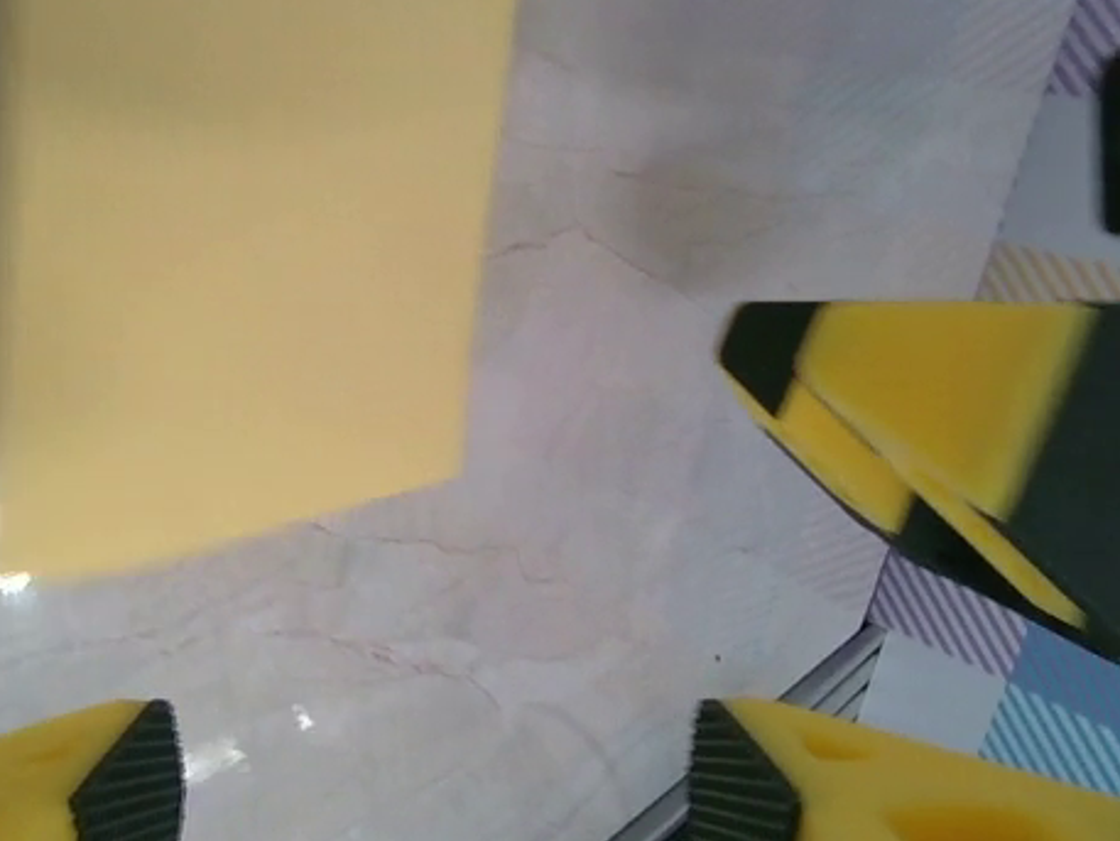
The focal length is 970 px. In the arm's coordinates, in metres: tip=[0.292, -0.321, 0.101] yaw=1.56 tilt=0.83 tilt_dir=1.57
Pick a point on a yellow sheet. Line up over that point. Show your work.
Yellow sheet: at (256, 13)
Where the gripper would land: (19, 461)
Error right in the picture: about 0.048 m
Error up in the picture: about 0.060 m
Picture right, in the arm's axes = (cos(yaw), sin(yaw)) = (cos(1.56), sin(1.56)) = (0.011, 1.000)
Picture up, in the arm's axes = (-sin(yaw), cos(yaw)) = (-1.000, 0.011)
Move = error right * picture right + error up * picture up = 0.048 * (0.011, 1.000) + 0.060 * (-1.000, 0.011) = (-0.059, 0.049) m
Target = tip + move = (0.292, -0.321) + (-0.059, 0.049) = (0.233, -0.272) m
Length of the move = sqrt((-0.059)^2 + 0.049^2) = 0.077 m
Lined up already (within 0.02 m)? 0.077 >= 0.02, so no
